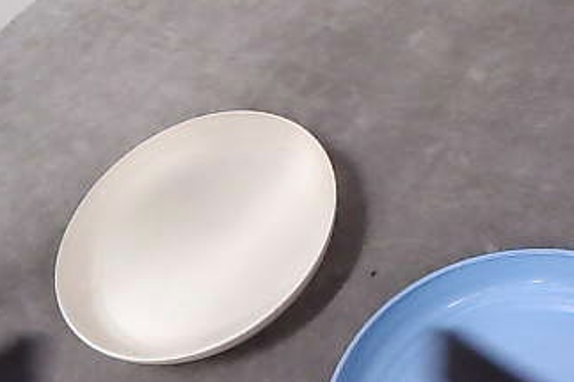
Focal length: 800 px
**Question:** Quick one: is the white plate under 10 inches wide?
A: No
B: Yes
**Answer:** B

